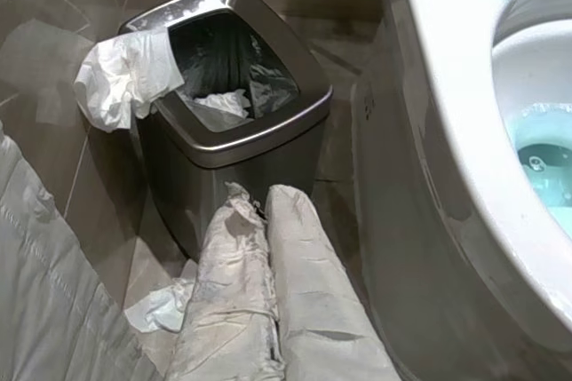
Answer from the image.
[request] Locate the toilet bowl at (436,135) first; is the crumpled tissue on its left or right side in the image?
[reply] left
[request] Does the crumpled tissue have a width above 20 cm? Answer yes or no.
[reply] no
